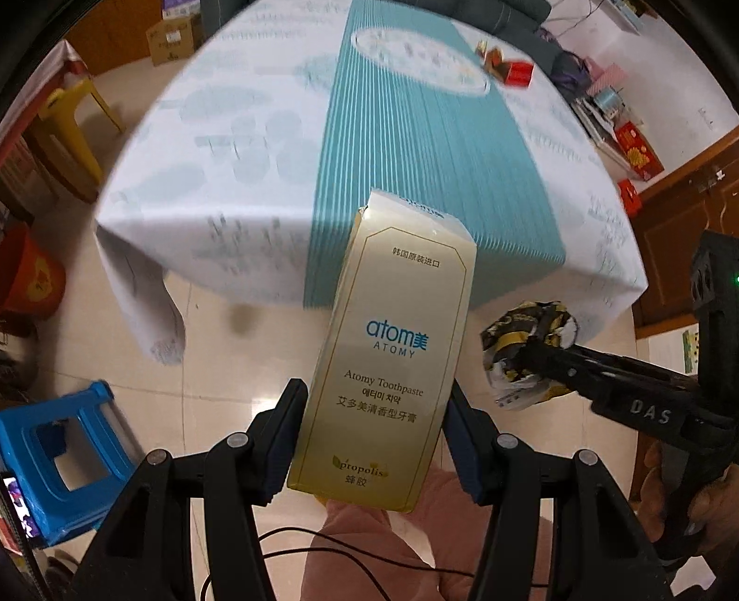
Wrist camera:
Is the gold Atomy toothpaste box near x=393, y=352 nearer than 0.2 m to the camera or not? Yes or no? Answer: Yes.
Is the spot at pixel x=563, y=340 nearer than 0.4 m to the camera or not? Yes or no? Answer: Yes.
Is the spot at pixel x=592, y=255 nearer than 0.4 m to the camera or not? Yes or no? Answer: Yes.
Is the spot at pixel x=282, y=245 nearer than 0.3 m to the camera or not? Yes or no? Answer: Yes.
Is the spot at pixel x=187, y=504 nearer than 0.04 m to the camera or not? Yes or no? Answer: No.
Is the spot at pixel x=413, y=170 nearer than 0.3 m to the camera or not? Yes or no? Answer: Yes.
